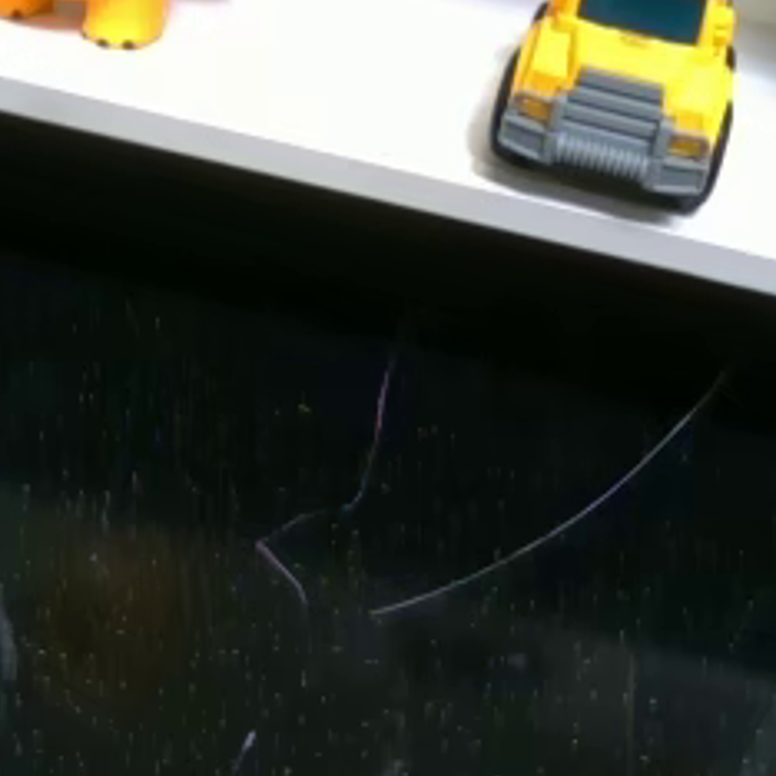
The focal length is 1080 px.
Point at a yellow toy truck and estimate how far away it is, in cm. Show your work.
Position in the image: (618, 77)
Endpoints: (542, 10), (734, 63)
Size in the image = √((734 - 542)² + (63 - 10)²) = 199 px
Physical size ≈ 5.2 cm
Depth = focal length · physical size / size in the image = 1080 · 5.2 / 199 = 28.2 cm
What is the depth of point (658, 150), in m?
0.273
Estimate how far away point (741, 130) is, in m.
0.359
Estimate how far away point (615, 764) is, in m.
0.263
